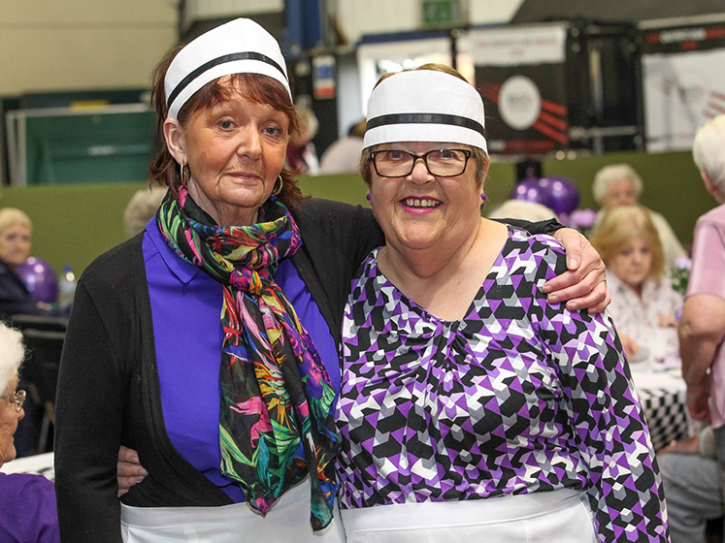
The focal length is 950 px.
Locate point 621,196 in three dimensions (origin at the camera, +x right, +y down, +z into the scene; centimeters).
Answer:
(179, -52, 655)

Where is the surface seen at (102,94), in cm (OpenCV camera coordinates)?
(-357, -243, 1294)

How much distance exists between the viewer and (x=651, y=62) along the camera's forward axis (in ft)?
29.5

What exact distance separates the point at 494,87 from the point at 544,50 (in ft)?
1.96

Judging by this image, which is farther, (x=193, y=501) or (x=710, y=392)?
(x=710, y=392)

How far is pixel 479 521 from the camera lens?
5.39 ft

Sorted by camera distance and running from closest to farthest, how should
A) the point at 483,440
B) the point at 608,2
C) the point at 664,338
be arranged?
1. the point at 483,440
2. the point at 664,338
3. the point at 608,2

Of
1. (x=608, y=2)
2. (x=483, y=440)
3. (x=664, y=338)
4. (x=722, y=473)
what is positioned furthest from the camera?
(x=608, y=2)

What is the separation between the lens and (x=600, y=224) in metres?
4.63

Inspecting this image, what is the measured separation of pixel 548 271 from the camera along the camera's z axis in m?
1.69

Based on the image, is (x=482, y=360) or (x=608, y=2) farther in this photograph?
(x=608, y=2)

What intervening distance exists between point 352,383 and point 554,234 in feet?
1.63

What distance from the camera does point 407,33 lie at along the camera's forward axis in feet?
32.5

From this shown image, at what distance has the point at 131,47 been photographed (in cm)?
1385

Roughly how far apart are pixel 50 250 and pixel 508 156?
4242 mm

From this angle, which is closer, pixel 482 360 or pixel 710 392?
pixel 482 360

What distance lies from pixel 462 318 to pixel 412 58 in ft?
27.1

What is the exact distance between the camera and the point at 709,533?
3.72m

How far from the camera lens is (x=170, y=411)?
1.64 meters

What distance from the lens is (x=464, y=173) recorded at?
1711 millimetres

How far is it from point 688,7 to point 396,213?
9276 millimetres

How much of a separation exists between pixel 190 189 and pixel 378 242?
41 centimetres

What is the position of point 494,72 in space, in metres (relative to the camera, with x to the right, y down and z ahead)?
(1.24, -1.87, 8.87)
